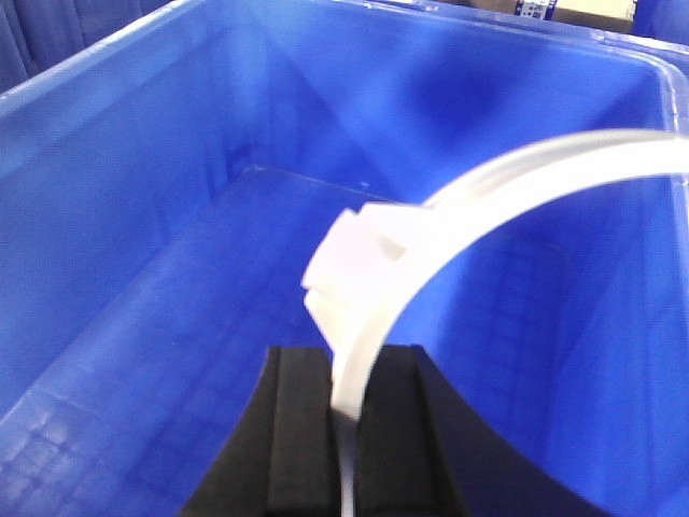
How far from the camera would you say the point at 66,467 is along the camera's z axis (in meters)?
0.28

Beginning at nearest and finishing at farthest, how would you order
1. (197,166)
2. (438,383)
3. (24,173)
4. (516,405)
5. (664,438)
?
(438,383), (664,438), (24,173), (516,405), (197,166)

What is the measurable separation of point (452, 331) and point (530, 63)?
0.18 metres

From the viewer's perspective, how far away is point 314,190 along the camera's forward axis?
45.4cm

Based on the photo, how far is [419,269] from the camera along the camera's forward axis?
0.10m

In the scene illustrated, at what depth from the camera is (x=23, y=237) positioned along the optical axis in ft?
0.92

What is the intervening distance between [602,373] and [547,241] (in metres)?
0.17

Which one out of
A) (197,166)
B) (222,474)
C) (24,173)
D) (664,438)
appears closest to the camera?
(222,474)

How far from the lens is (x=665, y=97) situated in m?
0.29

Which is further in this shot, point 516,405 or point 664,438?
point 516,405

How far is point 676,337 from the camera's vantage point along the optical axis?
7.49 inches

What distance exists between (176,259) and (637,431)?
0.31m

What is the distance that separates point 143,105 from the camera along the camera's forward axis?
1.097ft

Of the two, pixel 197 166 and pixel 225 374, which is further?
pixel 197 166

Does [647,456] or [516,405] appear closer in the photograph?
[647,456]

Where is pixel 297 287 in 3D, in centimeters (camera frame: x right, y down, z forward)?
(-3.3, 3.3, 38.1)

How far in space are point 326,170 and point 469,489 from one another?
1.346 feet

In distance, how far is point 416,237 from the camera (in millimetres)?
101

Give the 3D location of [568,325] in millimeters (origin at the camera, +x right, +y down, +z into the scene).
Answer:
(145, 55, 345)

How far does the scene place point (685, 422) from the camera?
0.552 ft

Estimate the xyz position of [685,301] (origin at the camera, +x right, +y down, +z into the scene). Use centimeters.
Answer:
(12.1, 2.1, 19.0)

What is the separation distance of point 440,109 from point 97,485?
0.32 metres

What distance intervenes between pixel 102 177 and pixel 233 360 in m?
0.14
